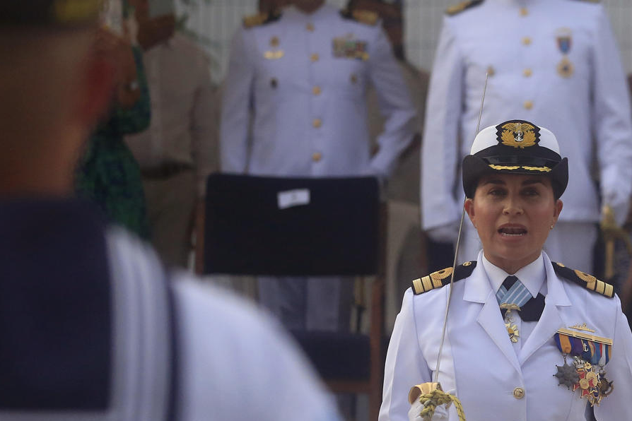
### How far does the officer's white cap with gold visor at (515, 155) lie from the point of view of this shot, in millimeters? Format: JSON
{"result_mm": 4502}

